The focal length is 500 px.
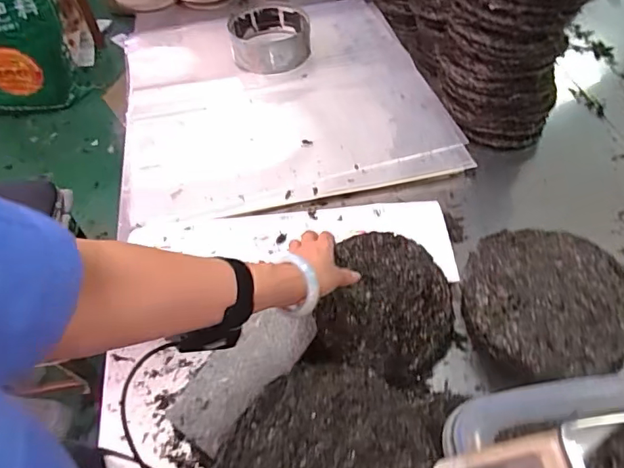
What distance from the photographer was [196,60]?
1168mm

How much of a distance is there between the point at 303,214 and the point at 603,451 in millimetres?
569

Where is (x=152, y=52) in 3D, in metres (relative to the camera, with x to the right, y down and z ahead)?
(-0.389, -0.447, 1.201)

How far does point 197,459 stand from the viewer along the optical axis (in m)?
0.682

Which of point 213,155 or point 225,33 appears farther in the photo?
point 225,33

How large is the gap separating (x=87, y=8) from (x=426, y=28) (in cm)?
180.3

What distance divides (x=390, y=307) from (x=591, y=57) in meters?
0.909

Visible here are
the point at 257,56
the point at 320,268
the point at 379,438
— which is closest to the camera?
the point at 379,438

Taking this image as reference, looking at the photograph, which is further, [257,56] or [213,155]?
[257,56]

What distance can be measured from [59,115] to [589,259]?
6.628ft

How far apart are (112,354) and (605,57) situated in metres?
1.241

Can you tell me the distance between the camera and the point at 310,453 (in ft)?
1.650

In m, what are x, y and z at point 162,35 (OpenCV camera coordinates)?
(-0.376, -0.503, 1.236)

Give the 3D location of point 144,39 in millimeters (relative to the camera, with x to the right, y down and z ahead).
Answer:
(-421, -492, 1232)

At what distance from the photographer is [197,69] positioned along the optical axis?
1145 mm

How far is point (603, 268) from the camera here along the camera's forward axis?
66.1 centimetres

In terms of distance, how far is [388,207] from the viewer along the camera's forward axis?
0.866m

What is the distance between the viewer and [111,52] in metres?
2.335

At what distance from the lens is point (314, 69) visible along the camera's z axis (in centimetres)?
111.7

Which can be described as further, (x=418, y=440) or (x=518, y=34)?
(x=518, y=34)

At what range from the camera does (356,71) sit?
1102mm

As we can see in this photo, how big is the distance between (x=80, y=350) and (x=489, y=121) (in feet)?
2.729

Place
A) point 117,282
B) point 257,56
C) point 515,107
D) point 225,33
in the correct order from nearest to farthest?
point 117,282
point 515,107
point 257,56
point 225,33
